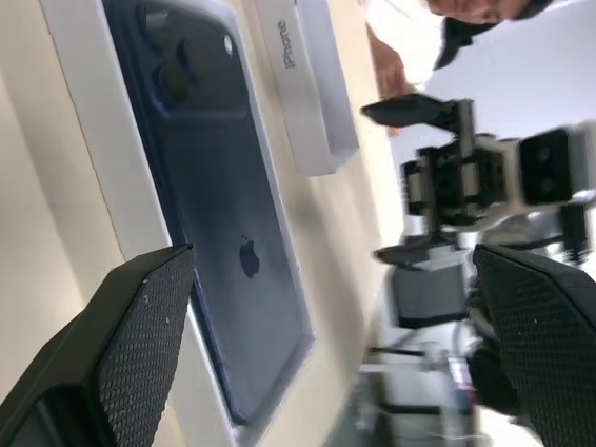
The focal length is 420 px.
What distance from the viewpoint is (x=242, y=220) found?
0.578 feet

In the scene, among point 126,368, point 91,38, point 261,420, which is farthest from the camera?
point 261,420

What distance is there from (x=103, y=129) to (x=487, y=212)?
0.219 m

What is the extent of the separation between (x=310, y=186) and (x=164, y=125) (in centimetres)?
17.8

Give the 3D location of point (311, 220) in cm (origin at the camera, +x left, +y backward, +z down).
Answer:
(-0.9, -29.9, -0.2)

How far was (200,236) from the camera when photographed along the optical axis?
0.145 metres

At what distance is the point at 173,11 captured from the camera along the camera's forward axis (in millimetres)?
148

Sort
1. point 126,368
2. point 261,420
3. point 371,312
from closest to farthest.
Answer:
point 126,368 < point 261,420 < point 371,312

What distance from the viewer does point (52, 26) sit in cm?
11.4

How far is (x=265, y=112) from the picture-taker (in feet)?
0.822

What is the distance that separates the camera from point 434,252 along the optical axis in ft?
0.783

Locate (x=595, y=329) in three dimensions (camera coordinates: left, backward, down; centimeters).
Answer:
(-4.5, -6.2, 1.6)

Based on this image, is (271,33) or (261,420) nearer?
(261,420)

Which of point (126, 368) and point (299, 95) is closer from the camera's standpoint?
point (126, 368)

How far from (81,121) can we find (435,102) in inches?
7.80

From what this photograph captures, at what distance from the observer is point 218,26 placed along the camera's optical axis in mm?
179

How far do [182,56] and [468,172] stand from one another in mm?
184

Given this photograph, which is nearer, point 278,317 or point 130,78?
point 130,78

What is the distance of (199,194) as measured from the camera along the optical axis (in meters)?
0.148

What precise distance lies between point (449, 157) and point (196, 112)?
0.572ft

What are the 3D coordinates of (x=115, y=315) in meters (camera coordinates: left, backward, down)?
(0.029, -0.065, 0.014)

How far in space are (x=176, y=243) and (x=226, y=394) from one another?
58 mm

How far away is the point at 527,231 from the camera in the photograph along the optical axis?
0.317 m
